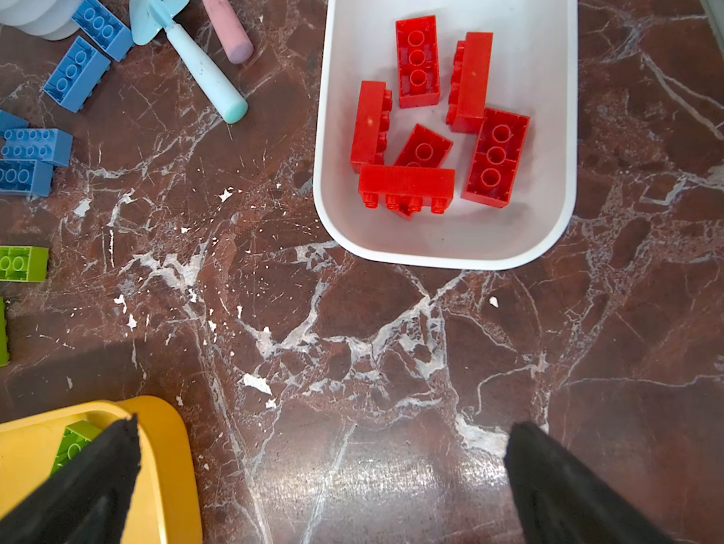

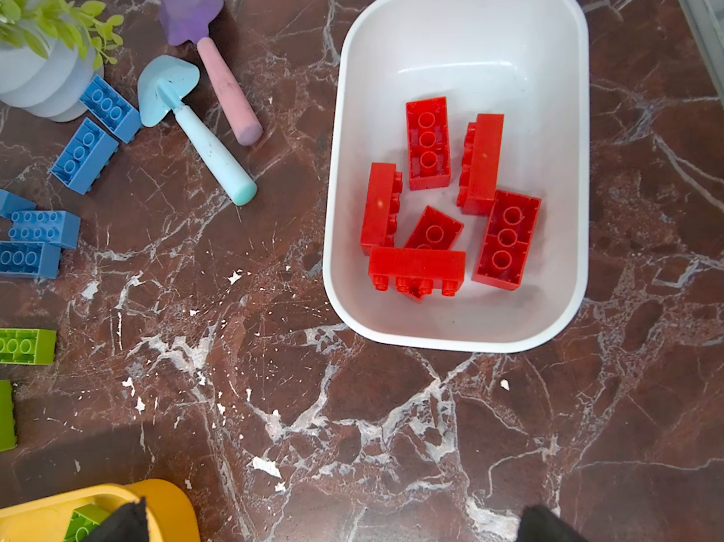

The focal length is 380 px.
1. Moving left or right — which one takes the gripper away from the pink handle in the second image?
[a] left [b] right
[b] right
